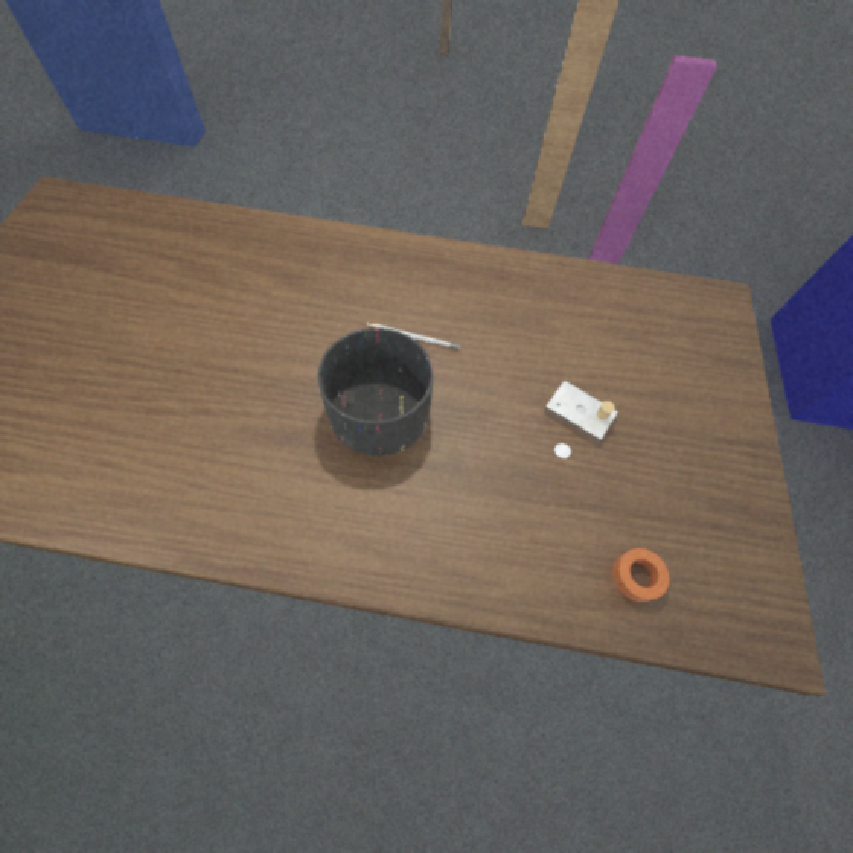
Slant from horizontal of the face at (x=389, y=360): 88 degrees
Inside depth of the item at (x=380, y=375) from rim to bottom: 8.0 centimetres
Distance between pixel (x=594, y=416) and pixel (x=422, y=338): 25.8 centimetres
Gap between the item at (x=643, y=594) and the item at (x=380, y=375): 27.5 centimetres
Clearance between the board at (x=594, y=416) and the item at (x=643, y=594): 14.1 centimetres
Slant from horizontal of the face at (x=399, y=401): 0 degrees
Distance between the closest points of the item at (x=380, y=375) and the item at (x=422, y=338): 6.0 centimetres
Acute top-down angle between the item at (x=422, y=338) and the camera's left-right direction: 16 degrees
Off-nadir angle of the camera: 28 degrees
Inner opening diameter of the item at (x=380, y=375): 12.8 centimetres
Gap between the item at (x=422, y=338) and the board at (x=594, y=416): 14.7 centimetres
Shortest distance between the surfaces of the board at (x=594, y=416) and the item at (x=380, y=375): 15.3 centimetres
